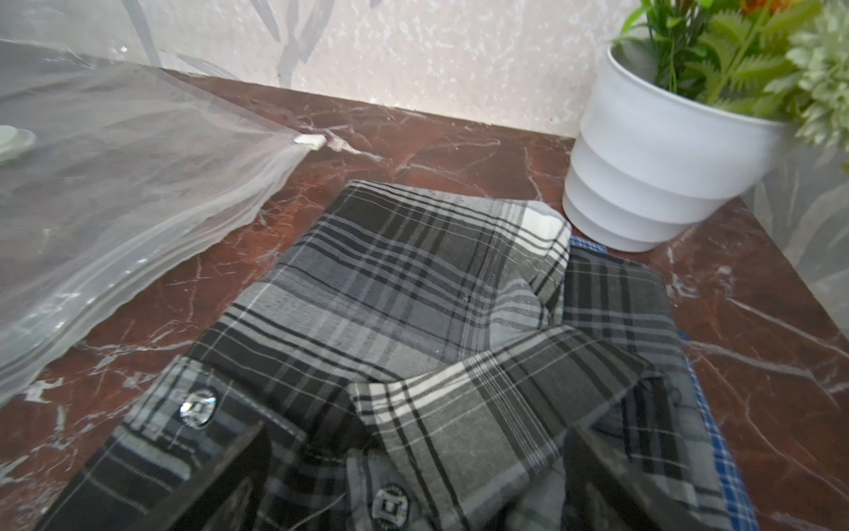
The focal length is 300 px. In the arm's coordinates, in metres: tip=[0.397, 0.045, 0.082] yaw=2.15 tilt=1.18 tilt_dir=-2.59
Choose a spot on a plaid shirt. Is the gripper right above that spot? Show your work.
Plaid shirt: at (426, 341)
Where the gripper would land: (408, 476)
Error right in the picture ≈ 0.006 m
Error up in the picture ≈ 0.047 m
Picture right, in the arm's axes = (cos(yaw), sin(yaw)) = (cos(2.15), sin(2.15)) = (-0.547, 0.837)
Picture up, in the arm's axes = (-sin(yaw), cos(yaw)) = (-0.837, -0.547)
Move = error right * picture right + error up * picture up = 0.006 * (-0.547, 0.837) + 0.047 * (-0.837, -0.547) = (-0.043, -0.021) m
Target = tip + move = (0.397, 0.045) + (-0.043, -0.021) = (0.354, 0.024) m
Distance to move = sqrt((-0.043)^2 + (-0.021)^2) = 0.048 m
Lined up (within 0.02 m)? 0.048 >= 0.02, so no
